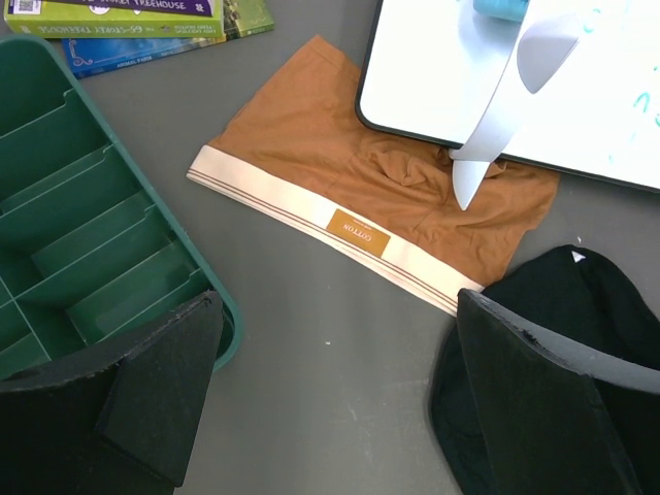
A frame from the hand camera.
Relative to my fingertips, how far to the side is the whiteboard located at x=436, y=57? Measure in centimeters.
right by 9.3 centimeters
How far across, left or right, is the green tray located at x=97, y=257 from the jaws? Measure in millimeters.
left by 183 millimeters
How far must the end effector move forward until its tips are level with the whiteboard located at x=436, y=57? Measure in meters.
0.307 meters
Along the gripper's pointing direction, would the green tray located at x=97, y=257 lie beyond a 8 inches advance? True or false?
false
